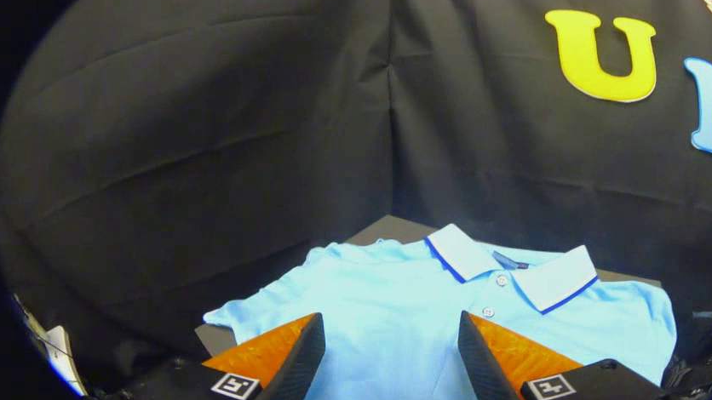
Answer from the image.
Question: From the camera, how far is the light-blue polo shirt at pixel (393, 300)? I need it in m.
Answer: Approximately 0.200 meters.

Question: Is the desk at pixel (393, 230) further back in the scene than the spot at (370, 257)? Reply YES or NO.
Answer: YES

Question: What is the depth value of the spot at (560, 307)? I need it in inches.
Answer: Close to 6.5 inches.

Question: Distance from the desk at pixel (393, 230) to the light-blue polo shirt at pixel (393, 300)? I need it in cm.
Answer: About 16.0 centimeters.

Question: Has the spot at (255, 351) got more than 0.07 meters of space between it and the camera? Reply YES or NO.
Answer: YES

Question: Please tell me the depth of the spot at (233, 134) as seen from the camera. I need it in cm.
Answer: Roughly 57.7 centimeters from the viewpoint.

